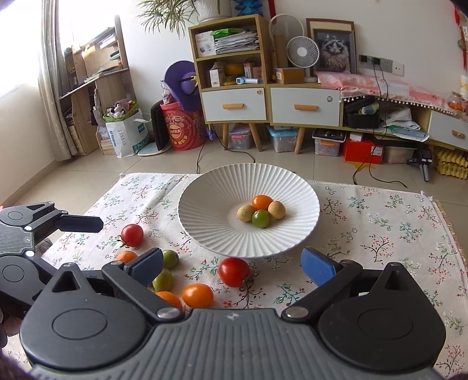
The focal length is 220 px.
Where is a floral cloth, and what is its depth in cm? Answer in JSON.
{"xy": [380, 228], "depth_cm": 28.1}
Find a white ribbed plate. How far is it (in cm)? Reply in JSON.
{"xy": [205, 198], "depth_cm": 34.9}
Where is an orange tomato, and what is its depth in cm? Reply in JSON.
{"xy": [197, 295], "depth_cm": 21.9}
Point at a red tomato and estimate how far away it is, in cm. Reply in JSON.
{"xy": [232, 271], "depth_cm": 23.9}
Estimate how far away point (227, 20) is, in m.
0.818
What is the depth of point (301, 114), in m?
1.013
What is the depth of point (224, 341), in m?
0.045
